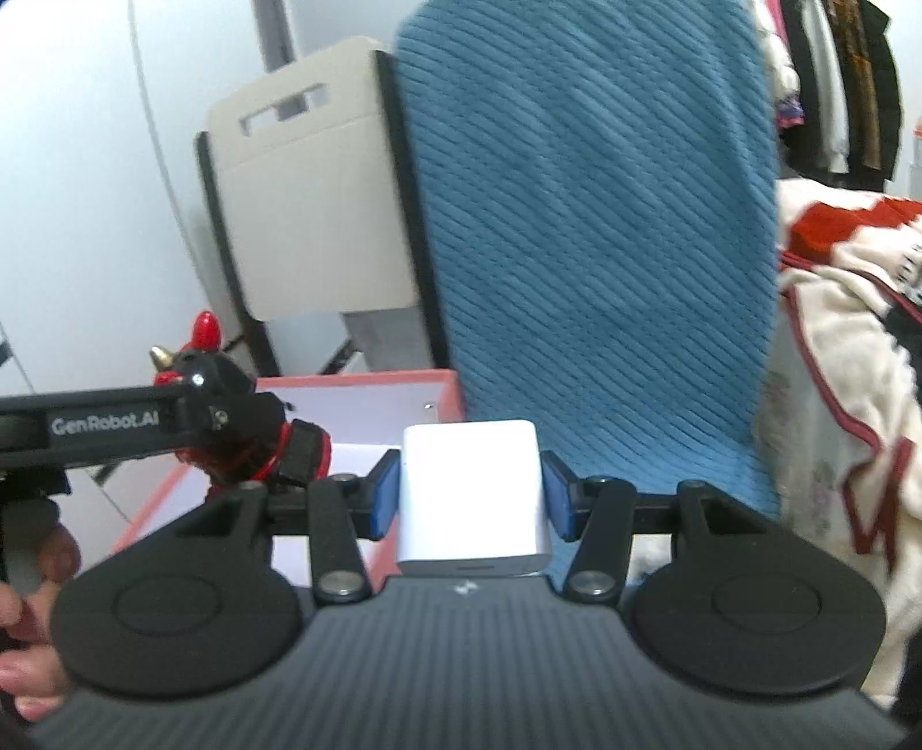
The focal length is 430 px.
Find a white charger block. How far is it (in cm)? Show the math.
Pixel: (472, 495)
Endpoints: (399, 500), (542, 497)
Span in pixels = √((542 - 399)² + (500 - 497)²) = 143 px
Physical span ≈ 4.0 cm
Depth = focal length · physical span / span in pixels = 430 · 4.0 / 143 = 12.0 cm
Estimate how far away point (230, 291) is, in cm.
58.5
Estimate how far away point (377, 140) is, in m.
0.43
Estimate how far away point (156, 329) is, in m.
0.54
